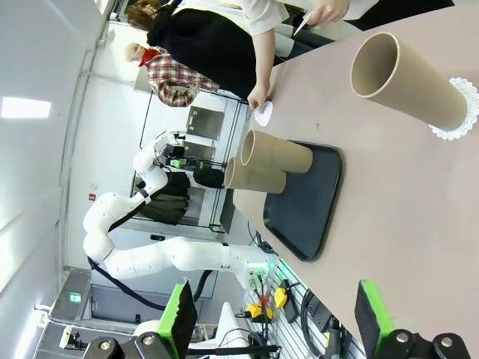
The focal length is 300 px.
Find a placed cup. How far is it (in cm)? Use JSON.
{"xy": [263, 149], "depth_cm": 65.4}
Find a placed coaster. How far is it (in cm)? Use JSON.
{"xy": [263, 118], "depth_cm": 110.0}
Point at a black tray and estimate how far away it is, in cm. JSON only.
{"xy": [296, 213], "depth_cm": 75.2}
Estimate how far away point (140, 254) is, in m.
1.023
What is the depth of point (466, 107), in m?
0.333
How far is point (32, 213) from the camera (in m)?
2.714
